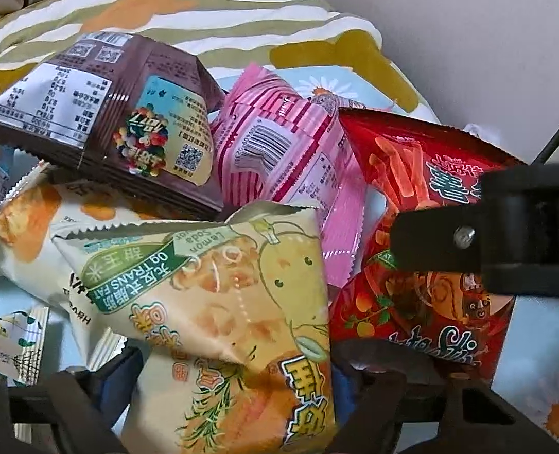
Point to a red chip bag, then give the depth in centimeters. (430,197), 14.6 centimeters
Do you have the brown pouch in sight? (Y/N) Y.
